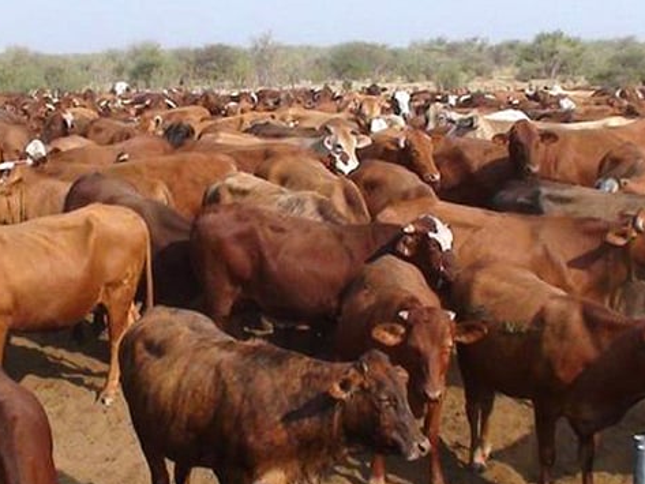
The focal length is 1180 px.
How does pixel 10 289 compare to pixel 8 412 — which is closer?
pixel 8 412

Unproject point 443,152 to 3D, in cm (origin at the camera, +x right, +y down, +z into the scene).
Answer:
(153, -114, 1494)

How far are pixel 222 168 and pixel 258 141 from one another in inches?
112

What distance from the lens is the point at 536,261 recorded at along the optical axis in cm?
985

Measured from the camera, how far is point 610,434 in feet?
28.9

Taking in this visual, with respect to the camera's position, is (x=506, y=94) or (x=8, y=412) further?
(x=506, y=94)

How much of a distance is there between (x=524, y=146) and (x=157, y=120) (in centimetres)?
1156

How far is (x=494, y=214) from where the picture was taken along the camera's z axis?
10395 millimetres

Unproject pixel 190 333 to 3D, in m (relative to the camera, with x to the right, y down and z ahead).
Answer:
(-0.77, 0.53, 6.78)

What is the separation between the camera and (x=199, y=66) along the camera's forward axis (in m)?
66.9

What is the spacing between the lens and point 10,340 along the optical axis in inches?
430

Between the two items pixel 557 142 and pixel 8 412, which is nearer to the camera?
pixel 8 412

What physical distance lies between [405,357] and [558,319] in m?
1.22

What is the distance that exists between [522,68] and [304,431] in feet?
209

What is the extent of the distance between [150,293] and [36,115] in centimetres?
1889

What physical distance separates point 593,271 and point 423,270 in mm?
1525

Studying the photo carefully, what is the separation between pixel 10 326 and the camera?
363 inches

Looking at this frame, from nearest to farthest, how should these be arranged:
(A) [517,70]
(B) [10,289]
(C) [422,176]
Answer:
(B) [10,289]
(C) [422,176]
(A) [517,70]

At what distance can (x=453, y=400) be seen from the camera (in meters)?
9.41

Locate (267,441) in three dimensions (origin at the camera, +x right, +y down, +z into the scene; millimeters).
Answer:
(-278, 1014, 5973)

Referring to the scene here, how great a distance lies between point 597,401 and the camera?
7.56m

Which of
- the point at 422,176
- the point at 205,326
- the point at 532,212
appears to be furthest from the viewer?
the point at 422,176

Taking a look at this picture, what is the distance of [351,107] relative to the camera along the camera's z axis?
95.9 feet
